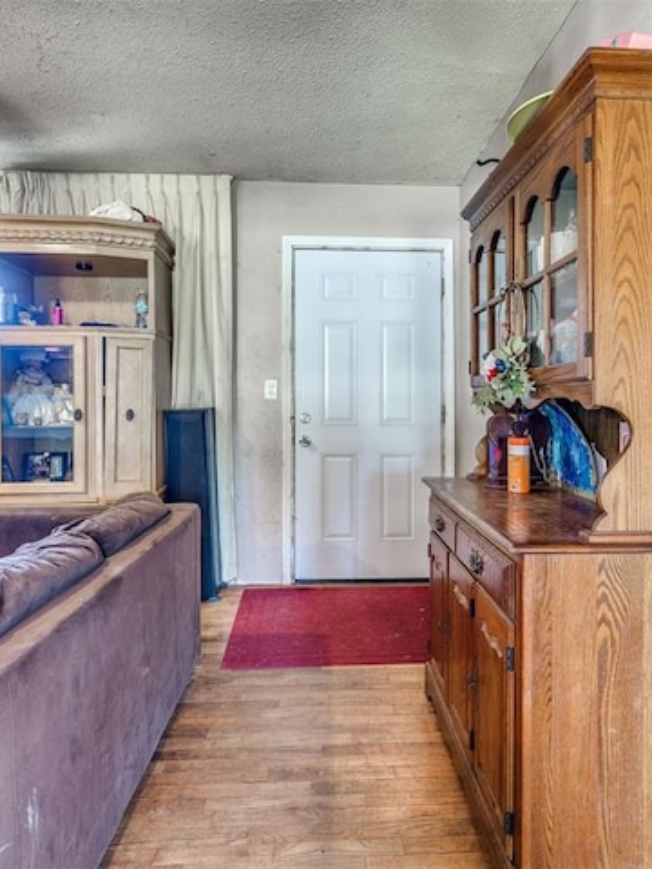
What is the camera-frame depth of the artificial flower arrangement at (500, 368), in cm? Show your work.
Edge pixels: (510, 333), (509, 409)
True size parallel to the image plane: about 22.1 cm
Apparent size = sqrt((510 - 509)^2 + (409 - 333)^2) = 76 px
Focal length: about 580 px
Depth = focal length * true size / apparent size = 580 * 22.1 / 76 = 168.7 cm
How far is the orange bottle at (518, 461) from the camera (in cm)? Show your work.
Edge pixels: (518, 436), (518, 494)
True size parallel to the image plane: about 18.9 cm
Apparent size = 494 - 436 = 58 px
Depth = focal length * true size / apparent size = 580 * 18.9 / 58 = 189.0 cm
